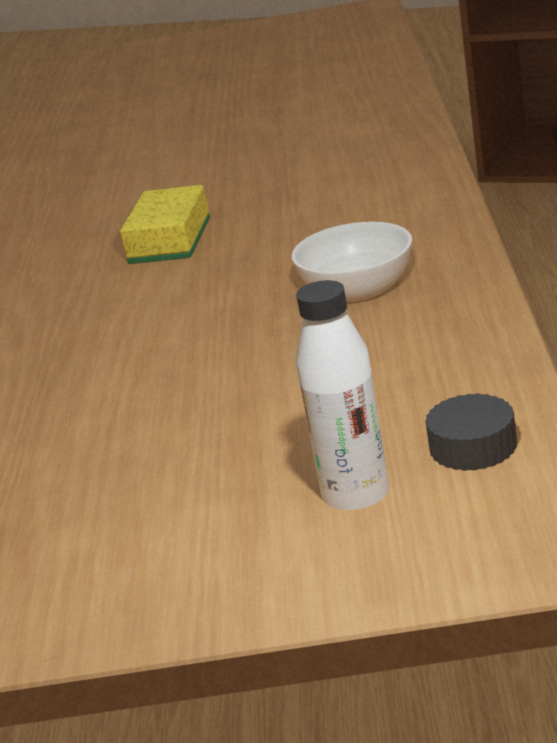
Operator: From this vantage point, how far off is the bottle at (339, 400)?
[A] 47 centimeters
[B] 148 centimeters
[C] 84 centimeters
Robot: [C]
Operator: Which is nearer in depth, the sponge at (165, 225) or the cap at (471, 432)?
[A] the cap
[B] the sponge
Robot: [A]
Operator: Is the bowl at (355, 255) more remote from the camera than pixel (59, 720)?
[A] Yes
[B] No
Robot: [B]
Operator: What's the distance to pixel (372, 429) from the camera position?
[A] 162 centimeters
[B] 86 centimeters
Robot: [B]
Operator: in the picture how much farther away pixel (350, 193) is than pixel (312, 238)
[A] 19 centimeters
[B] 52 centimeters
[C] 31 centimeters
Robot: [A]
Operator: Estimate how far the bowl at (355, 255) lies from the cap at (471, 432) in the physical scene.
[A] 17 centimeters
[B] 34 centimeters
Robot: [B]
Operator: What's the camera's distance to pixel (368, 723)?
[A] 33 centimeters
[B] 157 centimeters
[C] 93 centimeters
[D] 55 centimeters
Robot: [B]
